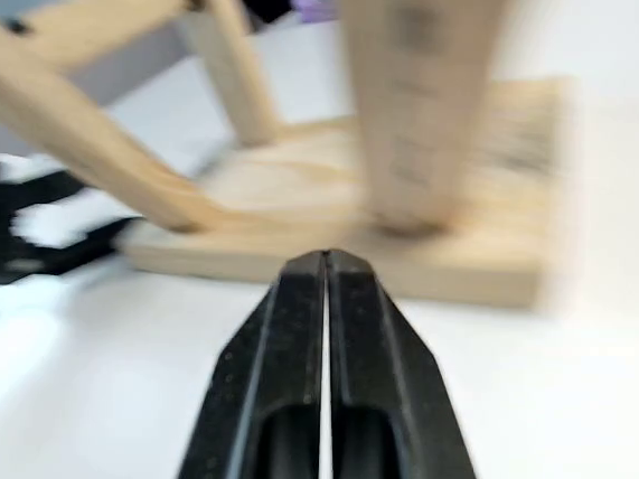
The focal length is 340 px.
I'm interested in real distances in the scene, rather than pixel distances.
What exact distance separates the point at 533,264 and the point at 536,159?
0.206ft

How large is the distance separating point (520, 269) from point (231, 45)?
0.224m

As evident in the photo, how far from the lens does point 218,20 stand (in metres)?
0.225

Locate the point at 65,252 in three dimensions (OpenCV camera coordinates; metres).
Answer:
(-0.183, 0.009, 0.243)

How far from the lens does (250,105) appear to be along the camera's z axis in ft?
0.858

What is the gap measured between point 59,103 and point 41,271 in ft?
0.479

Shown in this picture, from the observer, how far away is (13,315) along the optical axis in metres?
0.253

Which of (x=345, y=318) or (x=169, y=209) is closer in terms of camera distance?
(x=345, y=318)

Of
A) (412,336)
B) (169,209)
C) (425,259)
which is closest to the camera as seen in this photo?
(412,336)

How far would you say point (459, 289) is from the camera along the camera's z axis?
142 millimetres

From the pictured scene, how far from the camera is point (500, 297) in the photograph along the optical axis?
138mm

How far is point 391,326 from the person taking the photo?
0.065m

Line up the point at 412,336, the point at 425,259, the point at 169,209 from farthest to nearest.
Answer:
the point at 169,209 → the point at 425,259 → the point at 412,336

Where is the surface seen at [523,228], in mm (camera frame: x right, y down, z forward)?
(81, -4, 136)

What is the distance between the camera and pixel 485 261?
13.2 centimetres

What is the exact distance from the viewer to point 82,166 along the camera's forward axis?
6.78 inches

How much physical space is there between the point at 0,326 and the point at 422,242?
1.010 ft

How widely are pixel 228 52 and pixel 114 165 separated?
12.1 cm

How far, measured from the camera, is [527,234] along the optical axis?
0.438ft

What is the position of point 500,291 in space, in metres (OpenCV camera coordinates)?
(0.073, 0.021, 0.137)

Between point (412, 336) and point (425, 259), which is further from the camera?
point (425, 259)

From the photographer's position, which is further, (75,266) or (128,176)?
(75,266)

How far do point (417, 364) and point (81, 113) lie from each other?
0.180 m
